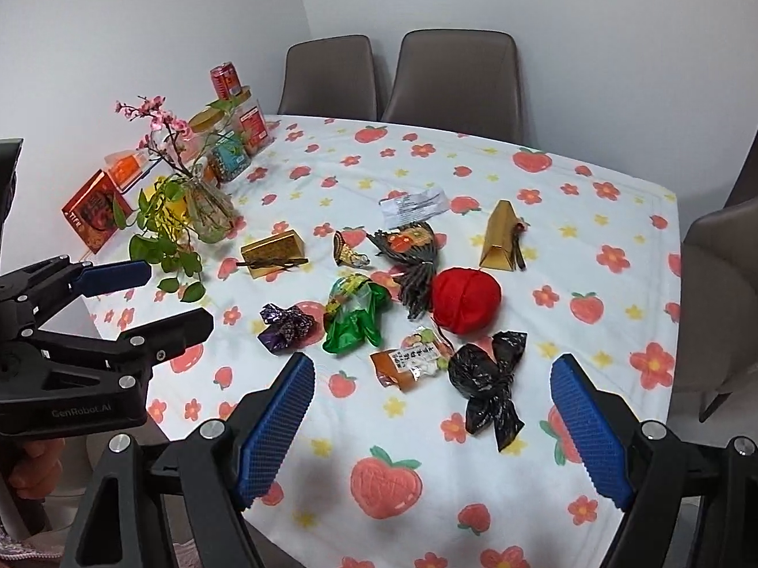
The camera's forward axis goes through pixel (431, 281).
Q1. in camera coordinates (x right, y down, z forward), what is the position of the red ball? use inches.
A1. (1.5, 1.4, 15.5)

